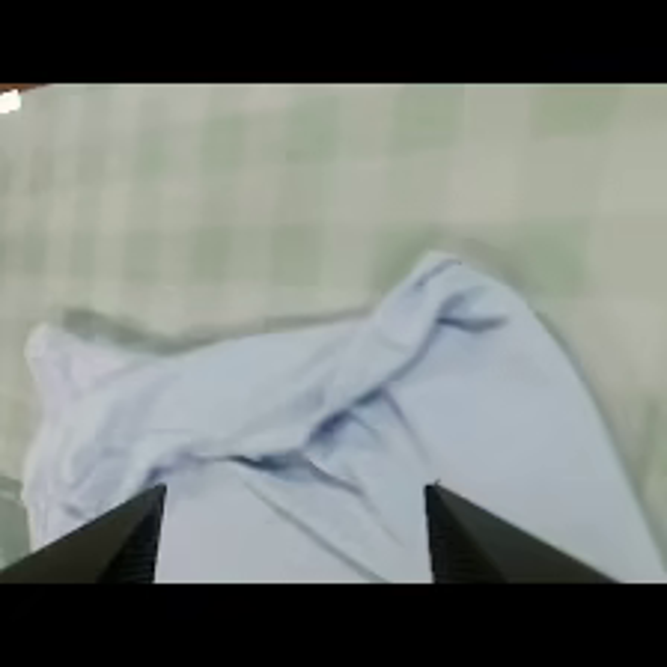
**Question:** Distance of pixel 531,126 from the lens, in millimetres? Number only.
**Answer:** 320

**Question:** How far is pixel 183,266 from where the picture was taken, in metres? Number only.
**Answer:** 0.470

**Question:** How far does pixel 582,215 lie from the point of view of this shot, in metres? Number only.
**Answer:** 0.305

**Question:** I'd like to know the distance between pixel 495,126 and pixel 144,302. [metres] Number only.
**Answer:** 0.272

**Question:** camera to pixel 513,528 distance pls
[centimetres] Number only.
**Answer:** 16.1

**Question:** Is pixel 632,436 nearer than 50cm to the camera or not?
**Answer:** yep

